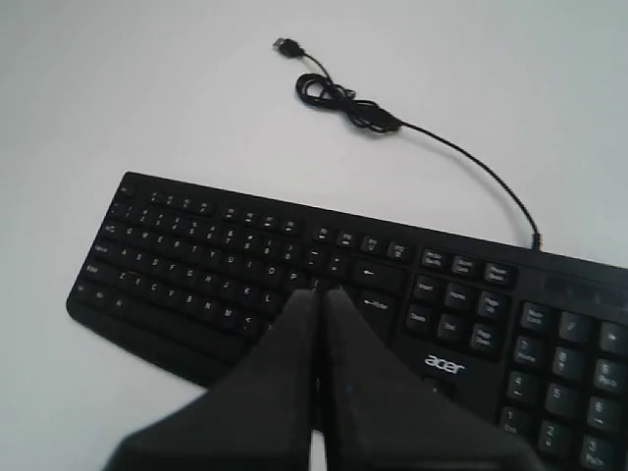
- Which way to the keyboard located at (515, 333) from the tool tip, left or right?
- Right
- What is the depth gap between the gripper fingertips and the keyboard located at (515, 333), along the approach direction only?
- 0.133 metres
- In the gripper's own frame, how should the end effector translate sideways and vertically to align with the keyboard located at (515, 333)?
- 0.114 metres right; 0.085 metres down
